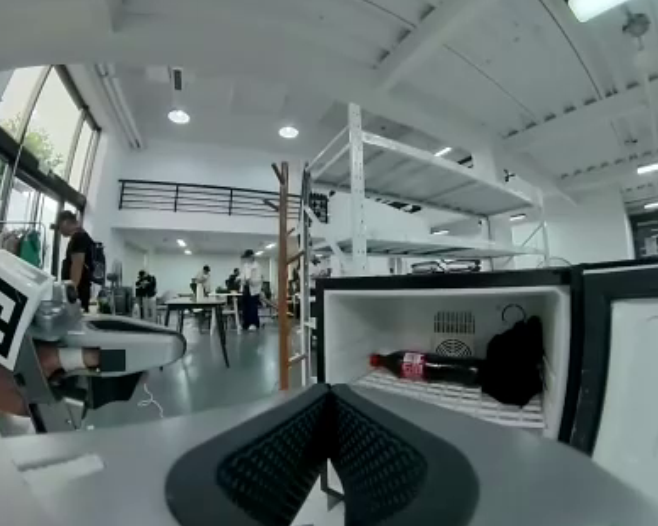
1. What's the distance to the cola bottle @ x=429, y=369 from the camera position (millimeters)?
Roughly 467 millimeters
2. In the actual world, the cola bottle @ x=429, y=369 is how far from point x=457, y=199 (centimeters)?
Roughly 176.8 centimeters
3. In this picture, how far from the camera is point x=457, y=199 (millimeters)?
Roughly 1863 millimeters
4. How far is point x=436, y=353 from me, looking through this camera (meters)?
Roughly 0.488 meters
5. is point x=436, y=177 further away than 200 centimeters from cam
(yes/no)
No
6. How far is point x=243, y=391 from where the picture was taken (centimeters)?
Roughly 204.7 centimeters
